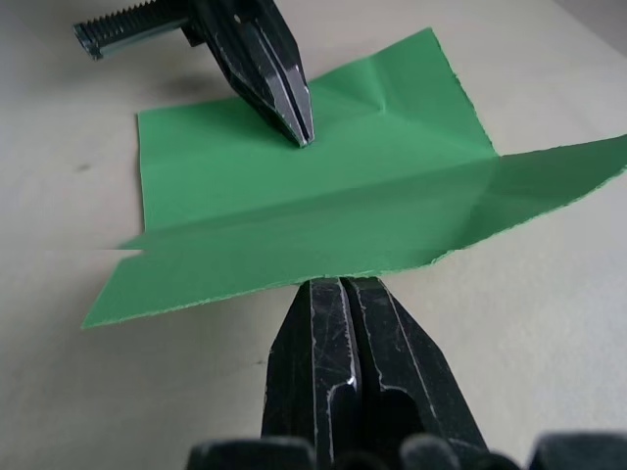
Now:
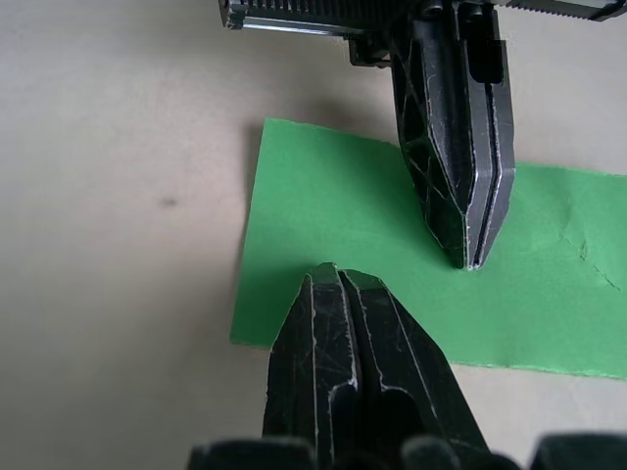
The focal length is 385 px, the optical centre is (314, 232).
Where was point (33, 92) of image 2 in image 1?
out of view
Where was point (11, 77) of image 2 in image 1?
out of view
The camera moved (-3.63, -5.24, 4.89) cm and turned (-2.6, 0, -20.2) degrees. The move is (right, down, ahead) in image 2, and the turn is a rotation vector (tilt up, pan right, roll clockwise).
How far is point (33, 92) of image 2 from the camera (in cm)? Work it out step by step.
In image 1: out of view, so can't triangulate
Depth by eye ≈ 12.4 cm
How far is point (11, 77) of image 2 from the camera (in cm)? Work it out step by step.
In image 1: out of view, so can't triangulate
Depth by eye ≈ 12.4 cm
